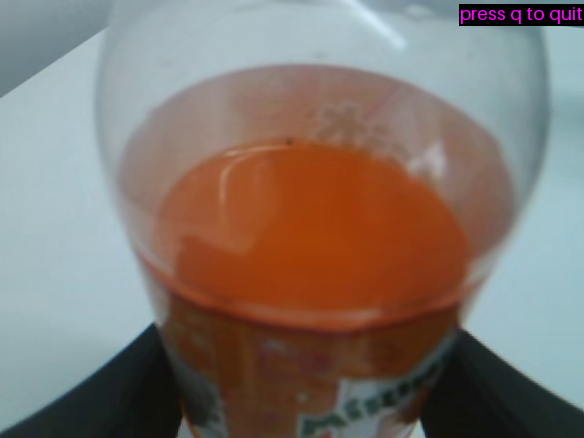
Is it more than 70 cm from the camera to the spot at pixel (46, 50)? no
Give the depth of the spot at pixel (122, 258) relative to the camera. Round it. 26 cm
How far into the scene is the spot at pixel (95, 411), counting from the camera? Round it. 7 cm
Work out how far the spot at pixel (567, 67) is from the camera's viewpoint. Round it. 43 cm
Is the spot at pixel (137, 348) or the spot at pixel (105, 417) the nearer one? the spot at pixel (105, 417)
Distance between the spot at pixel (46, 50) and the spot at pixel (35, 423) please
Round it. 54 cm
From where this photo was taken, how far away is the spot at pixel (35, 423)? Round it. 7 cm
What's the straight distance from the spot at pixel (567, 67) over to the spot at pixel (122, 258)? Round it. 43 cm
